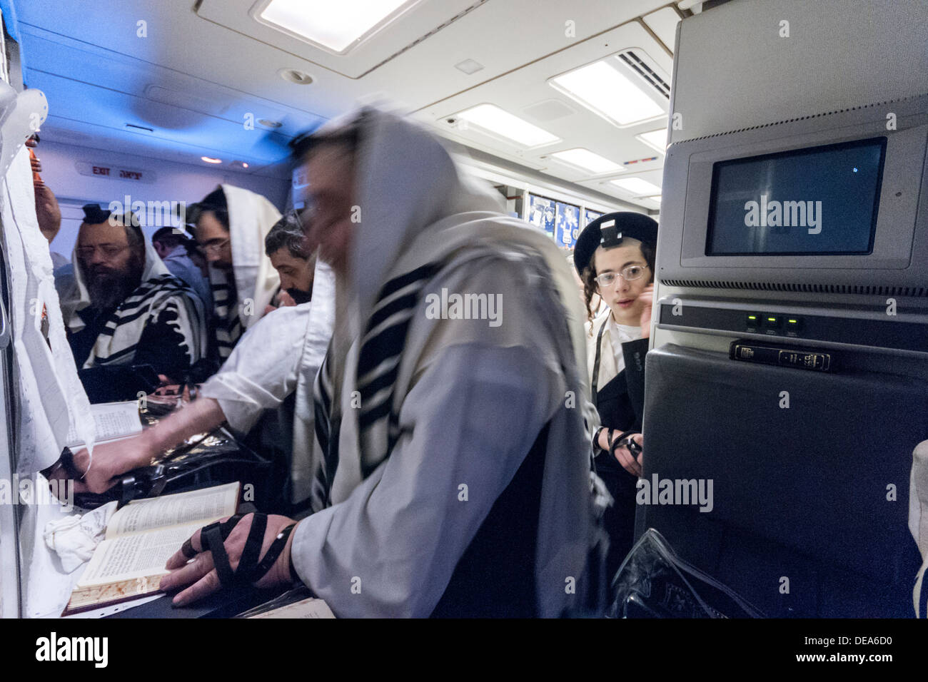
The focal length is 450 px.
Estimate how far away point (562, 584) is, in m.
0.756
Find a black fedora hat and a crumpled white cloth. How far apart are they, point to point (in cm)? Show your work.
Black fedora hat: pixel (612, 235), depth ≈ 146.5 cm
Crumpled white cloth: pixel (78, 536), depth ≈ 82.4 cm
Offset in the image plane ≈ 138.9 cm
Depth offset = 146.5 - 82.4 = 64.1 cm
Straight-line distance = √(offset in the image plane² + depth offset²) = √(138.9² + 64.1²) = 153.0 cm
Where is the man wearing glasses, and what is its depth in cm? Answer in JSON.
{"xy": [235, 262], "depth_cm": 142.3}
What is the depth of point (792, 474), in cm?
80.1
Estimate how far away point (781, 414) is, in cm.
80.6
